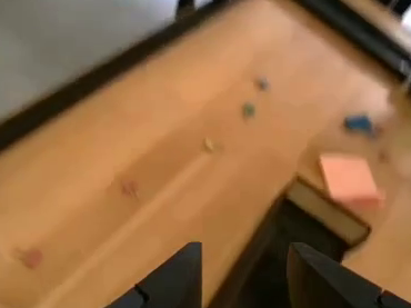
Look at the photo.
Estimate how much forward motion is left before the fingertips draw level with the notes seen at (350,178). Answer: Approximately 36.6 cm.
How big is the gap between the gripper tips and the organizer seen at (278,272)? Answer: Distance is 30.6 cm.
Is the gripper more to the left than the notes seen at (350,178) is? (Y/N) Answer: Y
